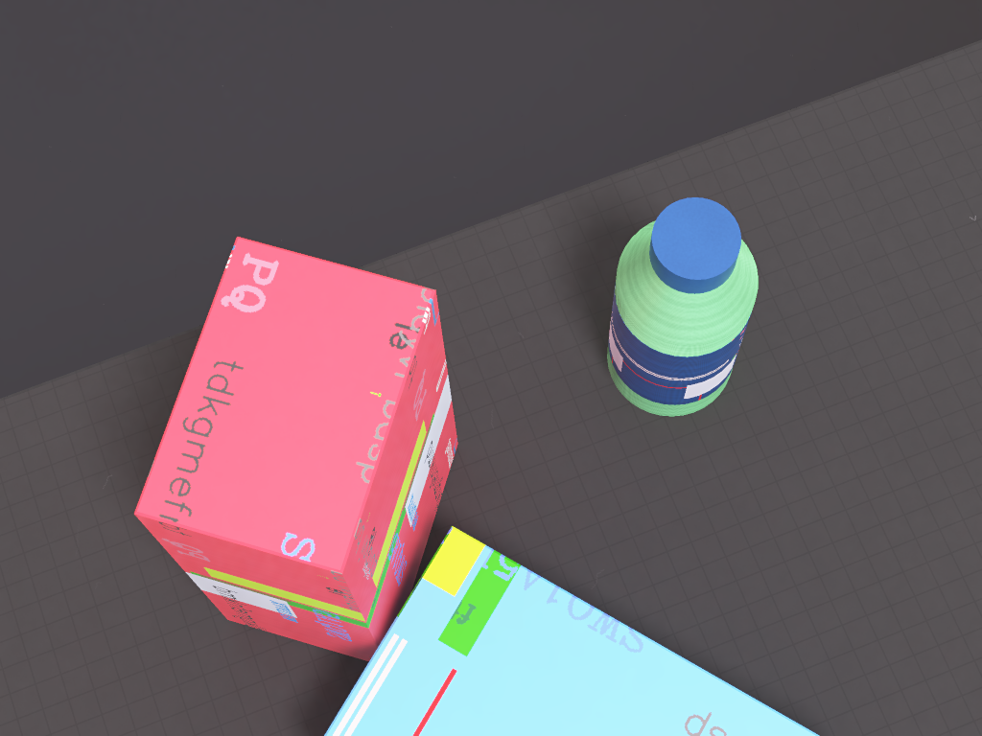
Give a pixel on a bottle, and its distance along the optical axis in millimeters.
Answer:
(681, 308), 601 millimeters

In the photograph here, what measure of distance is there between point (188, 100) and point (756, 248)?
889mm

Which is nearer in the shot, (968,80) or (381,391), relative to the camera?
(381,391)

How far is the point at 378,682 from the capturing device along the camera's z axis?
0.600 m

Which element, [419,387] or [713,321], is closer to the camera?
[419,387]

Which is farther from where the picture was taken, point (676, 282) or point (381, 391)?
point (676, 282)

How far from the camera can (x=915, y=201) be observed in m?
0.720

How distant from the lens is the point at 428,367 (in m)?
0.559

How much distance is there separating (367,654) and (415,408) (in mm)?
129

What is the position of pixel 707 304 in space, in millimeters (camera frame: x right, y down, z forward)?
(74, -22, 600)

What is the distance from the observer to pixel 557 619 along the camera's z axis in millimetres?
605

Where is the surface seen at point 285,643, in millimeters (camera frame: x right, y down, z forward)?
(-78, 105, 666)

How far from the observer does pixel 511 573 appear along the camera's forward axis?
611mm

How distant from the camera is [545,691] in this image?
0.597 metres

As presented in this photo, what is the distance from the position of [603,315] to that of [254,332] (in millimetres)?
213

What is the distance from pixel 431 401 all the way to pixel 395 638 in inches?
3.37

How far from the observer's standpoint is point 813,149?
28.68 inches

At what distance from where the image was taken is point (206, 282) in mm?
1448
